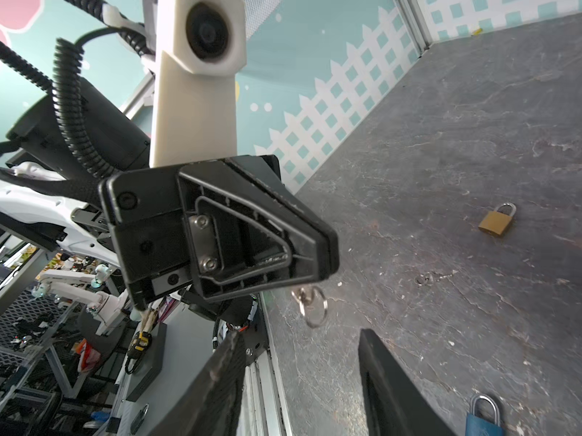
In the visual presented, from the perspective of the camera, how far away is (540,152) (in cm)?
28.9

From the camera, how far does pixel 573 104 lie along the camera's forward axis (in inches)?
11.39

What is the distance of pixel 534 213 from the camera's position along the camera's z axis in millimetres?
260

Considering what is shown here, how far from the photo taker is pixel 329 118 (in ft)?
2.33

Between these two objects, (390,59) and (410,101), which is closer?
(410,101)

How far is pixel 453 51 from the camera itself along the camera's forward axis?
1.753 feet

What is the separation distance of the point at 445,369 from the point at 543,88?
1.277 ft

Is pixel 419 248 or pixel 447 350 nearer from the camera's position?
pixel 447 350

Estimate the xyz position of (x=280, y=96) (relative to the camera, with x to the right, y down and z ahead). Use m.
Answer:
(-0.026, -0.310, 0.656)

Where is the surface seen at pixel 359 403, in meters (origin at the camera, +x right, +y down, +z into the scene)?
(0.079, 0.199, 0.285)

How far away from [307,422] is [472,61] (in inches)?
26.10

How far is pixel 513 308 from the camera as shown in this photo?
0.760 feet

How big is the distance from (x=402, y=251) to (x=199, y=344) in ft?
1.66

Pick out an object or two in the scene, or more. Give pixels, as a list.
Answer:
- key (301, 296)

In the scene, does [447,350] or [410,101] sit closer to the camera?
[447,350]

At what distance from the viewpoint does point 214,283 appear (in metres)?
0.13

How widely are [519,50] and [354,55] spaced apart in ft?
1.23

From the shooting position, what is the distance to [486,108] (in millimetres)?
383
